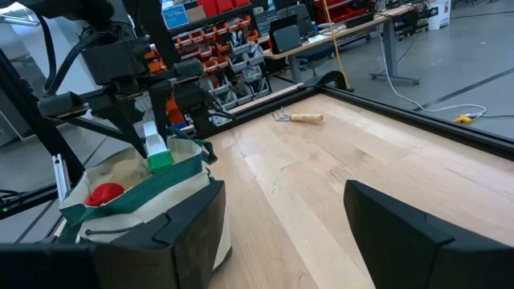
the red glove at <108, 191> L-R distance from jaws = 18.2 cm left
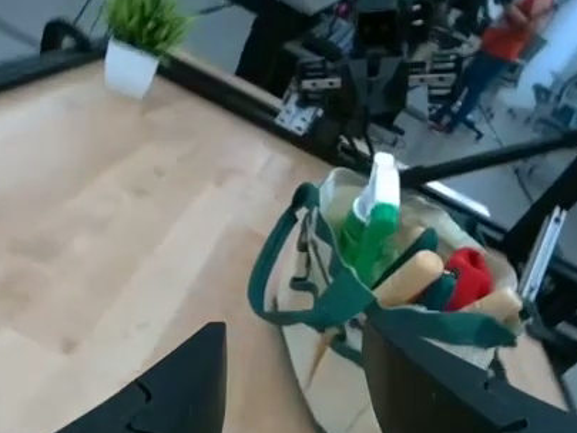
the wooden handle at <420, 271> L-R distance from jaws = 8.1 cm right
